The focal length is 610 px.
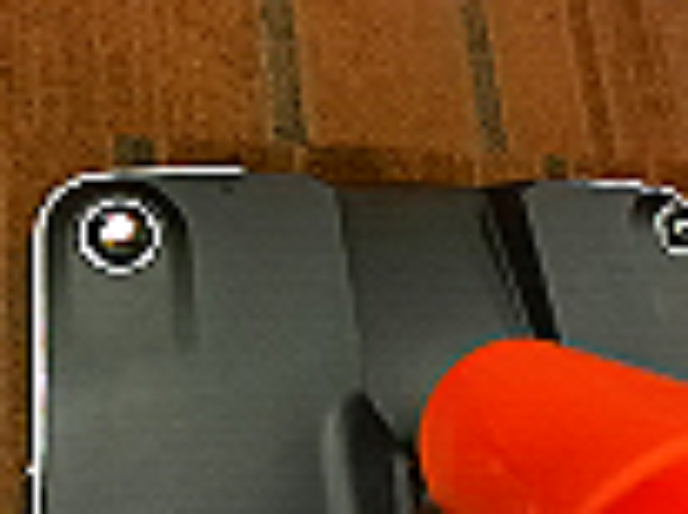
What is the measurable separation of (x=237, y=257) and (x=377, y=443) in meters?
0.175

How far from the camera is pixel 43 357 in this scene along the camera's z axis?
1.338ft

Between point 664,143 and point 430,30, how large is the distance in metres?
0.430

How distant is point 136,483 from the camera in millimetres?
401

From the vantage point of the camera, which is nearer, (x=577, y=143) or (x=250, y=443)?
(x=250, y=443)

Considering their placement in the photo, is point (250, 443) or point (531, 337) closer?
point (250, 443)

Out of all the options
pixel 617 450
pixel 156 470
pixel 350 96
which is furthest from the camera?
pixel 350 96

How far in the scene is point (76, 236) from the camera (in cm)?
43.3

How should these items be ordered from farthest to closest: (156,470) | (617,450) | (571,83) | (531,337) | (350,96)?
(571,83) → (350,96) → (531,337) → (156,470) → (617,450)

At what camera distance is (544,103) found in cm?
98.0

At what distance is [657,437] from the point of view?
112mm

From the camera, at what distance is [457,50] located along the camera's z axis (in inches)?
37.05

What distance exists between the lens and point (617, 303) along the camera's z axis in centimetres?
59.6

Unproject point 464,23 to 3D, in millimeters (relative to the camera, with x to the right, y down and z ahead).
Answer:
(189, -367, 960)

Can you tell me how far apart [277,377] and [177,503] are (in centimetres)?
10.8

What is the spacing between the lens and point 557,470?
4.64 inches

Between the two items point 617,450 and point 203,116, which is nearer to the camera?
point 617,450

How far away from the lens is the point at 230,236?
0.467m

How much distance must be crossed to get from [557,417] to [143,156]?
0.688m

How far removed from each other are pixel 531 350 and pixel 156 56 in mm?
724

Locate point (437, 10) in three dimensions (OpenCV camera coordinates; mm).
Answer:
(143, -378, 936)

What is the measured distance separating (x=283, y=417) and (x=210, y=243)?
0.463 feet

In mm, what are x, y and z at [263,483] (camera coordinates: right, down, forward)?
(-56, 159, 419)
